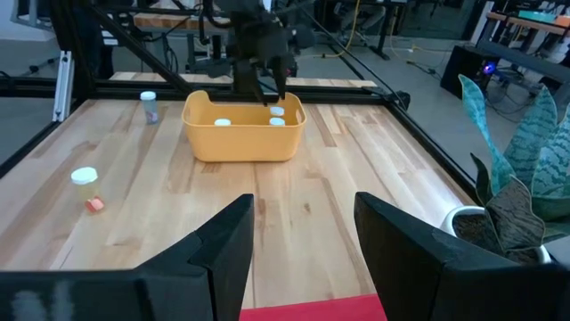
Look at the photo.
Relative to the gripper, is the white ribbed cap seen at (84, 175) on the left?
yes

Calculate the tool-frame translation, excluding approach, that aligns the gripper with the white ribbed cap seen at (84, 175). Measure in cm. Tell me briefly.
The gripper should go 25.5 cm left and 8.7 cm down.

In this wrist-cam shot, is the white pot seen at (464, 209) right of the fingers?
yes

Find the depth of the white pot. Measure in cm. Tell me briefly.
About 33.4 cm.

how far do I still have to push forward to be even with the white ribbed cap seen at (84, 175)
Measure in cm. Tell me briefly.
22.7 cm from the fingertips.

